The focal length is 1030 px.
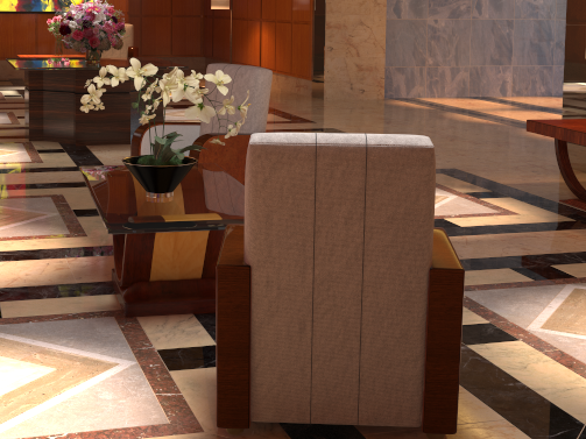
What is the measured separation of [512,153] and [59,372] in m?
6.55

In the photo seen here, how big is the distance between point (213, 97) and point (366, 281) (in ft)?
11.2

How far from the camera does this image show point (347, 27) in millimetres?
14285

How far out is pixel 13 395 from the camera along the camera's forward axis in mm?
3573

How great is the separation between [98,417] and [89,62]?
706 cm

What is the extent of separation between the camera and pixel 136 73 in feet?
14.2

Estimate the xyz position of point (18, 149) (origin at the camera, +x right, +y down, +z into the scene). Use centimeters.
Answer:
(-249, -63, 923)

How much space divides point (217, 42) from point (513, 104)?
283 inches

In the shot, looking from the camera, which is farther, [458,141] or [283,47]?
[283,47]

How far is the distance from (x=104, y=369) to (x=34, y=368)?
10.1 inches

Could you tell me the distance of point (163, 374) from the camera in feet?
12.5

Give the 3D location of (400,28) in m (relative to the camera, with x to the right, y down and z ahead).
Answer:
(1.54, -2.73, 14.69)

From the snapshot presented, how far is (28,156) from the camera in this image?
8.84 meters

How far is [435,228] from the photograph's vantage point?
3.50 metres

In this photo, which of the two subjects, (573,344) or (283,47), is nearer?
(573,344)

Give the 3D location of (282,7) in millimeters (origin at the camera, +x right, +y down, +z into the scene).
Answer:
(-157, -3278, 15771)

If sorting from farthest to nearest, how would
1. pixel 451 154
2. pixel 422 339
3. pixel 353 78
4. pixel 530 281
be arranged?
pixel 353 78, pixel 451 154, pixel 530 281, pixel 422 339

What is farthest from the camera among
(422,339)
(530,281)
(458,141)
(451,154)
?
(458,141)

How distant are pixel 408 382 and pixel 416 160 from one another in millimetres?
703

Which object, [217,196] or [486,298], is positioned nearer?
[217,196]

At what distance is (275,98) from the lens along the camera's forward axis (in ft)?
47.9

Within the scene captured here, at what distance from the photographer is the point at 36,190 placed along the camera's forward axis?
729 cm

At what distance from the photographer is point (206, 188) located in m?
4.77
